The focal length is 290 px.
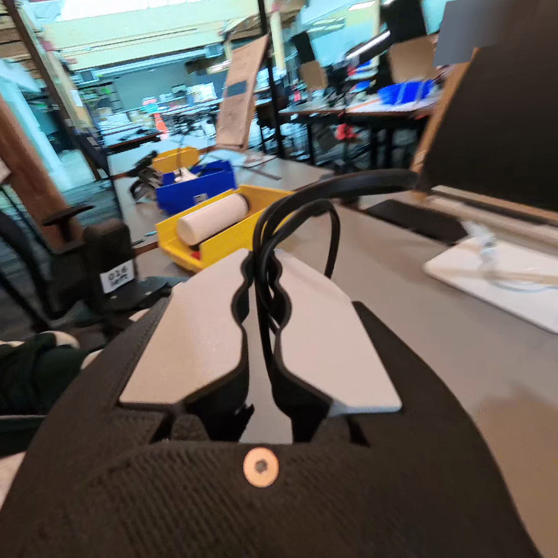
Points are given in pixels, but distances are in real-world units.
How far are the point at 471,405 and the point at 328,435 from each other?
14.62 inches

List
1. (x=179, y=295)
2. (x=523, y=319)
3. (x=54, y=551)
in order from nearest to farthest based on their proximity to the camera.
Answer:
1. (x=54, y=551)
2. (x=179, y=295)
3. (x=523, y=319)

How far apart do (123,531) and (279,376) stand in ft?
0.135

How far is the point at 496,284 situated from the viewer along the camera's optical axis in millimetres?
490

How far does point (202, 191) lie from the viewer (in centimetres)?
98.3

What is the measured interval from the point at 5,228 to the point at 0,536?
1.273 metres

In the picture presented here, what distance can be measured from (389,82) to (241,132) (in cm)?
273.0

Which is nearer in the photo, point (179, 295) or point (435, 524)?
point (435, 524)

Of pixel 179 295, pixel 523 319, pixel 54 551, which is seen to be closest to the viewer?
pixel 54 551

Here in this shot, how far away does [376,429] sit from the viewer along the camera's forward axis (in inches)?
2.50

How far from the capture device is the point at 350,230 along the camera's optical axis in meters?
0.718

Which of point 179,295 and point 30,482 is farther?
point 179,295

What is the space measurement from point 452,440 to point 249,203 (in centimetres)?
80.1

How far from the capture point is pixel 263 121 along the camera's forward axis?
4.455 metres

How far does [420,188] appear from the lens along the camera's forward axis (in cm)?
47.6

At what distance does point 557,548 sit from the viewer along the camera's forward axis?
25.2 centimetres

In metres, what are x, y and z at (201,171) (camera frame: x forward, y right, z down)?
(1.119, -0.315, -0.437)

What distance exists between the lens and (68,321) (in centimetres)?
180.5

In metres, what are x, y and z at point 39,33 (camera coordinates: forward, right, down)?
(4.524, -4.134, -4.235)

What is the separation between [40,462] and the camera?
0.053 m

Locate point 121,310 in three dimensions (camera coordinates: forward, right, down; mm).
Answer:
(297, -169, 32)

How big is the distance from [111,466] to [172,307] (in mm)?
48

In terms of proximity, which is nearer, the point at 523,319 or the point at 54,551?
the point at 54,551
